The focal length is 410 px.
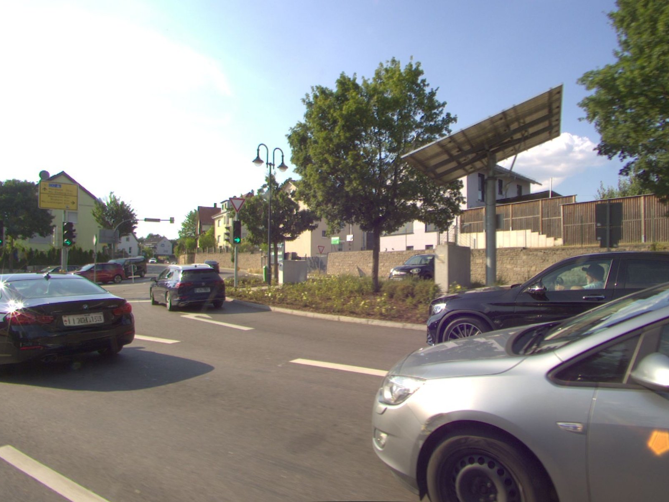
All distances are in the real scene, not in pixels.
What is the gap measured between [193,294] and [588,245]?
21860 mm

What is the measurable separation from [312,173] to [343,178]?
5.53ft

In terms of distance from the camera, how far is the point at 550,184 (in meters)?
27.9

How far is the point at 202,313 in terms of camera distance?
505 inches

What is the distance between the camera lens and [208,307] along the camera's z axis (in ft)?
47.8

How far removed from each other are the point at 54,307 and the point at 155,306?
32.5ft

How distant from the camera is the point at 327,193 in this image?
13.2 m

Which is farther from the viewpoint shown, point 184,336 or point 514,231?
point 514,231

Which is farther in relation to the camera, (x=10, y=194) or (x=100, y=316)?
(x=10, y=194)

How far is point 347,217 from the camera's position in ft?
46.9

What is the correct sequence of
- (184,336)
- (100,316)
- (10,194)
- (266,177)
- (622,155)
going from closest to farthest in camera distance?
(100,316)
(184,336)
(622,155)
(266,177)
(10,194)

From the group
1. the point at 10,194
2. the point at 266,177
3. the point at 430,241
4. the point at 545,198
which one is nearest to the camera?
the point at 266,177

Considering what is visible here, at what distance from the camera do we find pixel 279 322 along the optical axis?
10.7 m

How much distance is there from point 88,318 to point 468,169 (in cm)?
1105

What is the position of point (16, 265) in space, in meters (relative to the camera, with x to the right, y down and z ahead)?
(-31.89, 1.36, 43.26)

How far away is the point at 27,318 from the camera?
5.57m

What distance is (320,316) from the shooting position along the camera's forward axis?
11136mm

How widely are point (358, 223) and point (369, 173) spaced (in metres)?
3.77

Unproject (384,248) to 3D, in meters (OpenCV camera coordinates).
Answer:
(4.99, -0.24, 40.08)

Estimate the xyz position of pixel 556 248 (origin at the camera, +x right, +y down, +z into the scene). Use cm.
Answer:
(1284, -13, 2303)

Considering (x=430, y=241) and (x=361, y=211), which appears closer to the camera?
(x=361, y=211)

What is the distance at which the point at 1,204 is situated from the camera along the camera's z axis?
3940 centimetres

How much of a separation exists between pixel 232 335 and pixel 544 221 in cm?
2366
